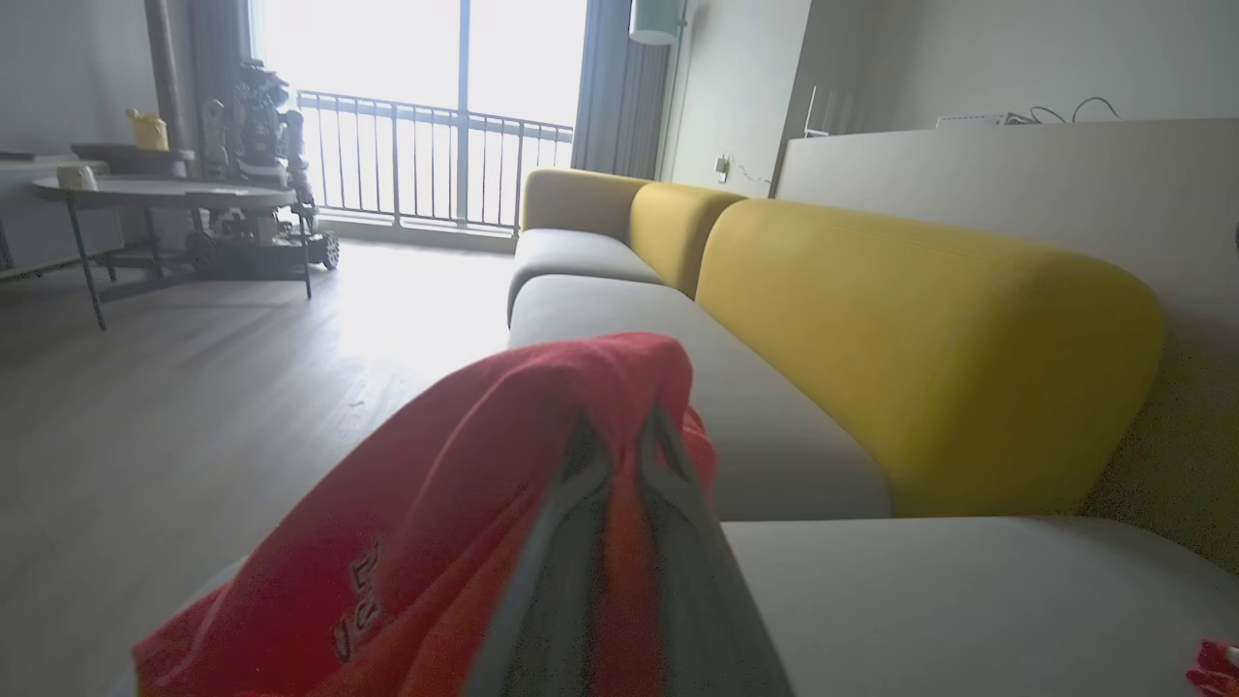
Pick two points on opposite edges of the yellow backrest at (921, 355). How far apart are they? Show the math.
Actual span ≈ 44.2 cm
Edges: (894, 505), (946, 227)
Apparent span = √((946 - 894)² + (505 - 227)²) = 283 px
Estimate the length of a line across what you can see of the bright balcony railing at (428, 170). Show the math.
Actual span ≈ 74.9 cm
Edges: (422, 218), (437, 108)
Apparent span = √((437 - 422)² + (218 - 108)²) = 111 px
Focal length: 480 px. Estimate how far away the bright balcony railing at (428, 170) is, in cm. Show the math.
Depth = focal length × actual span / apparent span = 480 × 74.9 / 111 = 323.9 cm
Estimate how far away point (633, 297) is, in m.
1.329
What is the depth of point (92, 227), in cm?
179.8
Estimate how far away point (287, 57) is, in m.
2.893
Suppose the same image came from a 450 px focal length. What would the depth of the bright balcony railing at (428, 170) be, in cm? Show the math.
Depth = focal length × actual span / apparent span = 450 × 74.9 / 111 = 303.6 cm
